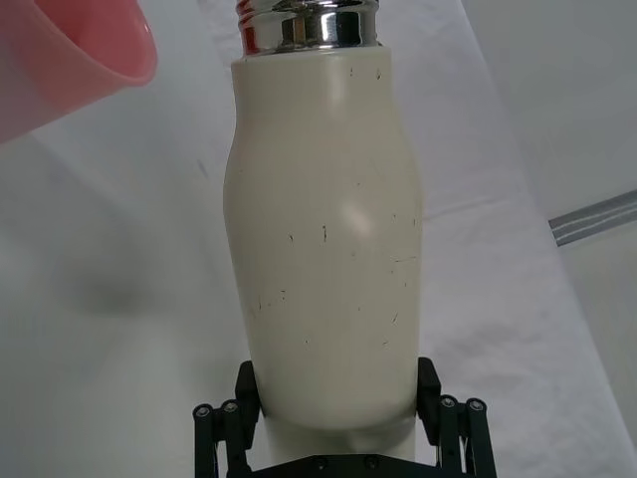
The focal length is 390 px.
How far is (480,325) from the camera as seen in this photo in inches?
21.13

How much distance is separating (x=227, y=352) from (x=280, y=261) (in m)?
0.190

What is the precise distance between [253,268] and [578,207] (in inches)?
29.07

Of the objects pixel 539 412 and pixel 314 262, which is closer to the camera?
pixel 314 262

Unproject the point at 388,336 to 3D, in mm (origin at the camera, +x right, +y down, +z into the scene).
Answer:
(22, 30, 130)

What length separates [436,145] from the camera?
0.517 metres

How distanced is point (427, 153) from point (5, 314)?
47.6 cm

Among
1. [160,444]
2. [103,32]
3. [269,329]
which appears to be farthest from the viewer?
[160,444]

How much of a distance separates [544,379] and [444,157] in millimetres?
332

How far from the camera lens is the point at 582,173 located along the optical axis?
67.0 cm

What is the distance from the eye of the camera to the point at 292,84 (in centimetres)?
10.0

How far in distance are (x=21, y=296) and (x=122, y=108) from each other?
0.166 metres

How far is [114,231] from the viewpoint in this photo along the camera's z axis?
8.79 inches

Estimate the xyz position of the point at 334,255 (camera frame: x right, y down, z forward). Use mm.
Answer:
(4, 3, 112)

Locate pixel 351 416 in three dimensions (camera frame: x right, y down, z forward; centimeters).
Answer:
(1.1, 6.1, 13.8)

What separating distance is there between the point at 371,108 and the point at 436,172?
1.442 ft

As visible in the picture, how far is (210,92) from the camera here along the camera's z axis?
0.443m

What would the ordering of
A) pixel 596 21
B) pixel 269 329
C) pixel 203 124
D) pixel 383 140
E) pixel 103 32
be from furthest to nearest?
pixel 596 21 → pixel 203 124 → pixel 103 32 → pixel 269 329 → pixel 383 140

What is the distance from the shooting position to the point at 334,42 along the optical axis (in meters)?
0.102

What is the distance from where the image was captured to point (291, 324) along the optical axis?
124 millimetres

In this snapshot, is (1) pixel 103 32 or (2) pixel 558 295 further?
(2) pixel 558 295

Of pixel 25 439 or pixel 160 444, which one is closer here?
pixel 25 439

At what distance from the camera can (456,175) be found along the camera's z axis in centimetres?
51.5
